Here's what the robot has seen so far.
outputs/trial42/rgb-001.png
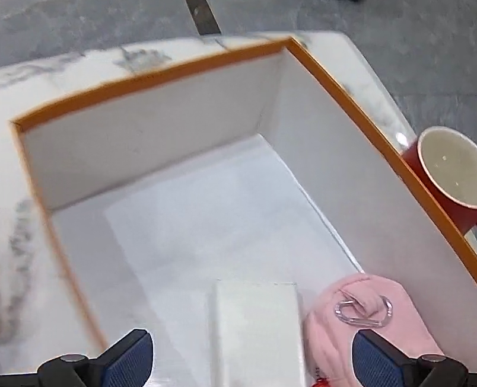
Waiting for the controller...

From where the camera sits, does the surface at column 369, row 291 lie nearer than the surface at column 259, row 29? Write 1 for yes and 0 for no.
1
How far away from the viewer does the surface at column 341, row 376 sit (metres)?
approximately 0.277 m
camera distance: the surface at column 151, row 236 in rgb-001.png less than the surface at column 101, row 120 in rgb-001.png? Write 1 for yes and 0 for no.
0
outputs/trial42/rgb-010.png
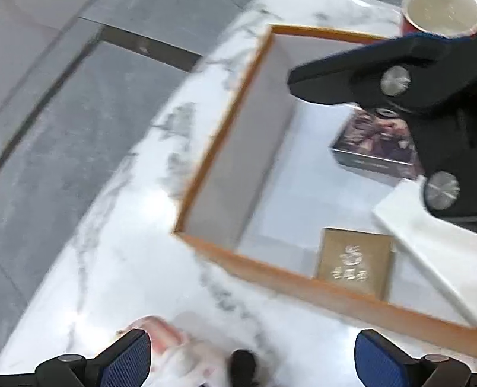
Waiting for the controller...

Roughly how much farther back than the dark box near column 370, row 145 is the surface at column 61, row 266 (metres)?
approximately 0.112 m
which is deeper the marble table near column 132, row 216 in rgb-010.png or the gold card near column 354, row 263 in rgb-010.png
the marble table
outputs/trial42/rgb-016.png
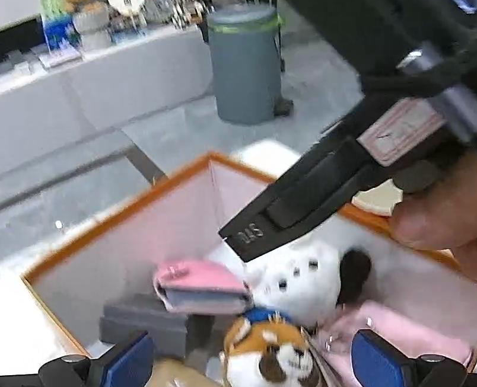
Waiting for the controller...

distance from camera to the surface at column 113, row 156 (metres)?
approximately 1.494 m
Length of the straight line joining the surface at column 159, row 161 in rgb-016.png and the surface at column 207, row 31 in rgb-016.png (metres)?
approximately 0.492 m
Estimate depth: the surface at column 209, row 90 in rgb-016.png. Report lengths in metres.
approximately 1.835 m
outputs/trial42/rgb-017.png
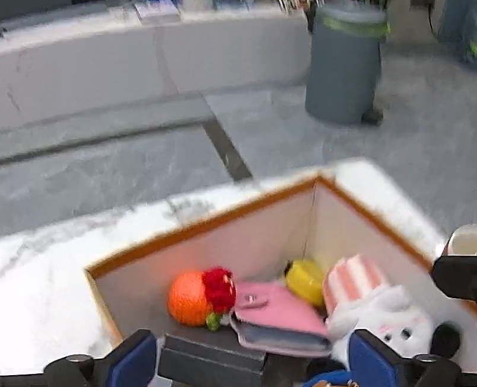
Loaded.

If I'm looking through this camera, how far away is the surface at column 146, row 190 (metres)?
approximately 1.199 m
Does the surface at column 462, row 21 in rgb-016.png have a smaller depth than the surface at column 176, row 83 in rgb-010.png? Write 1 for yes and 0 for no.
1
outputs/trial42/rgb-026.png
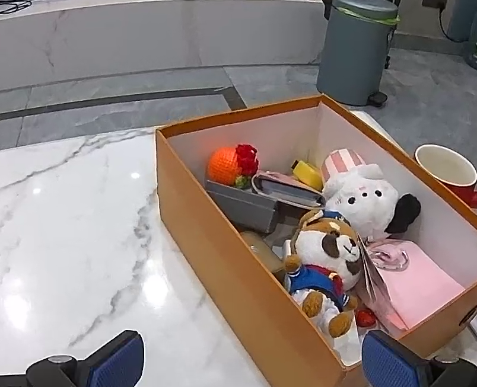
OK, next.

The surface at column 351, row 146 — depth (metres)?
approximately 0.500 m
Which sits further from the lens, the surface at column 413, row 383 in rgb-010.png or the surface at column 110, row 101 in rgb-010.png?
the surface at column 110, row 101 in rgb-010.png
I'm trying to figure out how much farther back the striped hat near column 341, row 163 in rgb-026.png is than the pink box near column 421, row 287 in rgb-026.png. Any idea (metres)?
approximately 0.069 m
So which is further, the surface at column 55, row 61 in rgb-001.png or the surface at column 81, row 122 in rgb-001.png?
the surface at column 55, row 61 in rgb-001.png
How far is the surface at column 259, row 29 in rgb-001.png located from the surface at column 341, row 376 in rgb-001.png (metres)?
approximately 1.077 m
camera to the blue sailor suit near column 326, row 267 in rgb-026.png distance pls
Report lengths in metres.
approximately 0.356 m
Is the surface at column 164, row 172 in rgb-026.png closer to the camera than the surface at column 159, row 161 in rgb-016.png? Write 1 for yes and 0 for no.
1
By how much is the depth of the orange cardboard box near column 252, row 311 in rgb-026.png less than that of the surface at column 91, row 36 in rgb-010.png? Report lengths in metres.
1.030 m
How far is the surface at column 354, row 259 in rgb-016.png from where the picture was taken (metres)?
approximately 0.331 m
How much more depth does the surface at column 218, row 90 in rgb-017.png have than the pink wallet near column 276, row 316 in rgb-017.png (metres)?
approximately 1.363 m
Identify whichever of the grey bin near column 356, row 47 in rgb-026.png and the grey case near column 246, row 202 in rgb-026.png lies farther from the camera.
the grey bin
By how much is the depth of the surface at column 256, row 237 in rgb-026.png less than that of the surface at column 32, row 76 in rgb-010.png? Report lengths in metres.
0.989 m
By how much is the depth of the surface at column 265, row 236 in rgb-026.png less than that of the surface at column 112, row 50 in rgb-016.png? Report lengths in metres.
1.121 m
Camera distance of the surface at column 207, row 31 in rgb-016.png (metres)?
approximately 1.498 m
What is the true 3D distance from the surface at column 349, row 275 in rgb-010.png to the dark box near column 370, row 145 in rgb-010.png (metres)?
approximately 0.110 m
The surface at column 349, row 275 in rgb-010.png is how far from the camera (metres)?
approximately 0.301 m
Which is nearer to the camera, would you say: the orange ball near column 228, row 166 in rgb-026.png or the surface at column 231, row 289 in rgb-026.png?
the surface at column 231, row 289 in rgb-026.png
